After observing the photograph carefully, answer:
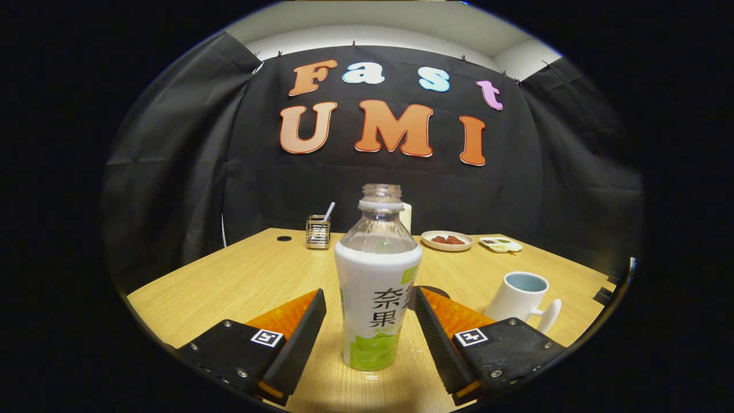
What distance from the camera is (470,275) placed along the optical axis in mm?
381

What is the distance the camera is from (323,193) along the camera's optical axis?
79.5cm

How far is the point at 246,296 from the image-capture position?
0.242 metres

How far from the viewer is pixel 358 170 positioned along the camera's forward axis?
0.776 meters

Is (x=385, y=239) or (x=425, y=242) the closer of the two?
(x=385, y=239)

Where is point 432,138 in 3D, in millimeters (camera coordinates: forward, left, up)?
(769, -277, 397)

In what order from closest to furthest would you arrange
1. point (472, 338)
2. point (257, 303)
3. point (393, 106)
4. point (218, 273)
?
point (472, 338) < point (257, 303) < point (218, 273) < point (393, 106)

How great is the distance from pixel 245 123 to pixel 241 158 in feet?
0.759

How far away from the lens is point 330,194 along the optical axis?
0.795 meters

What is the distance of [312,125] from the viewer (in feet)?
2.472

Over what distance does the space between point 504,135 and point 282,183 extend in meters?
1.239

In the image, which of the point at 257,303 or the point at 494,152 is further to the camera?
the point at 494,152

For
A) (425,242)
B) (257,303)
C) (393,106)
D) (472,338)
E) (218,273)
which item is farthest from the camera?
(393,106)

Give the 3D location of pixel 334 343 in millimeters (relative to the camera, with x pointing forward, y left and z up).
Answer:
(181, 47, -190)

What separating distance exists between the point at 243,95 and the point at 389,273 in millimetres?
1242

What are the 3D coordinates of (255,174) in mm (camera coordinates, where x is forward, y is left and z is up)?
(768, 562, 221)

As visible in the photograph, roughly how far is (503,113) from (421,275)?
1177 mm

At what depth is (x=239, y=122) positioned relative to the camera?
0.688 meters

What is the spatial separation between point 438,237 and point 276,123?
94.9 cm

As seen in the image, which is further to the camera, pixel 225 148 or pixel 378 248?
pixel 225 148

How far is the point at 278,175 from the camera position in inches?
30.80

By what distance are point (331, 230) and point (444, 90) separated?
102.4 cm

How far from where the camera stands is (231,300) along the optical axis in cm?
21.6
